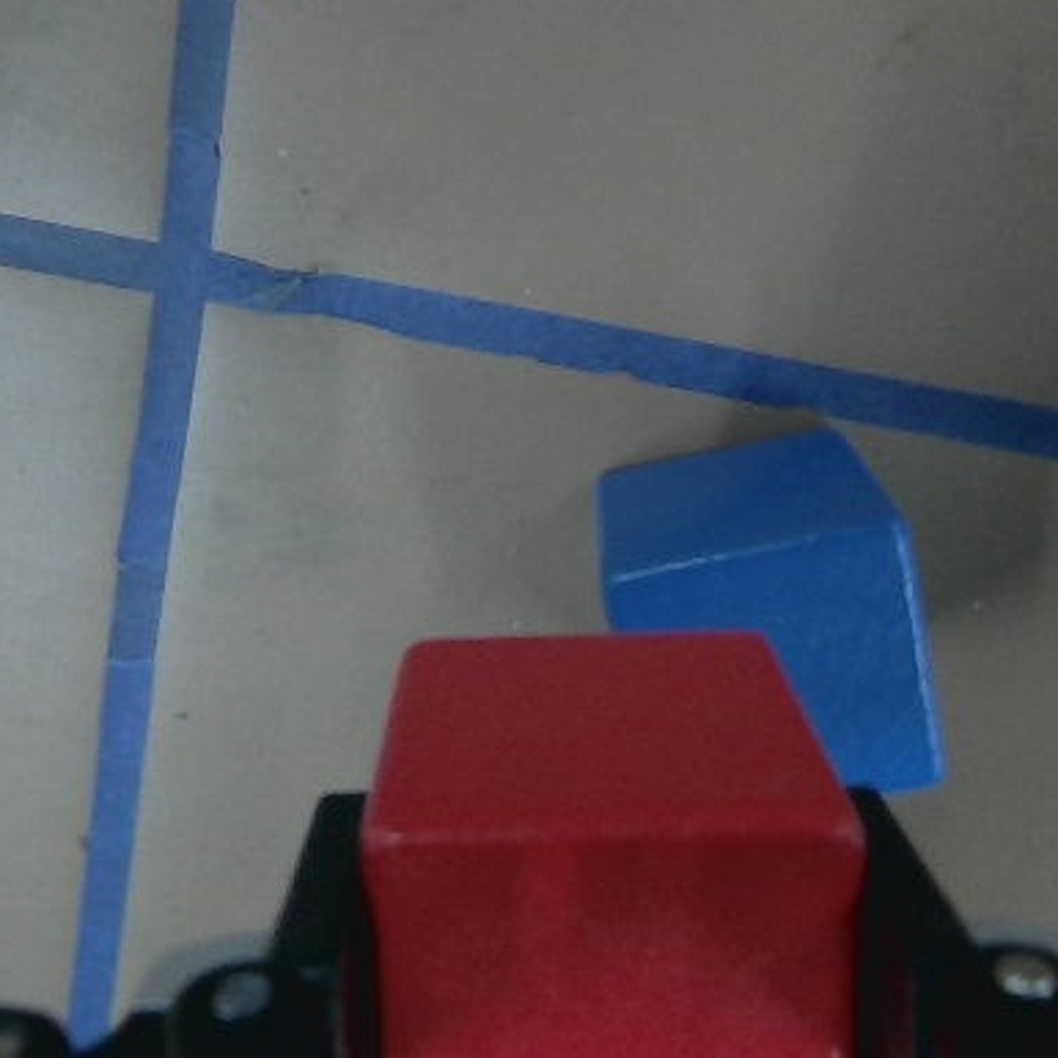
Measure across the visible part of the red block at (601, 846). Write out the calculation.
True size ≈ 4.9 cm
Edge pixels: (364, 846), (861, 846)
Apparent size = 861 - 364 = 497 px
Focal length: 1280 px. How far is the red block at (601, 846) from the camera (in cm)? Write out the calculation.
Depth = focal length × true size / apparent size = 1280 × 4.9 / 497 = 12.6 cm
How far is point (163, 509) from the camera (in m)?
0.26
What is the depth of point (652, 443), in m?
0.25
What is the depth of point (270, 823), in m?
0.27
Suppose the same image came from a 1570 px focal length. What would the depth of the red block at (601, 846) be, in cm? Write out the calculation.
Depth = focal length × true size / apparent size = 1570 × 4.9 / 497 = 15.5 cm
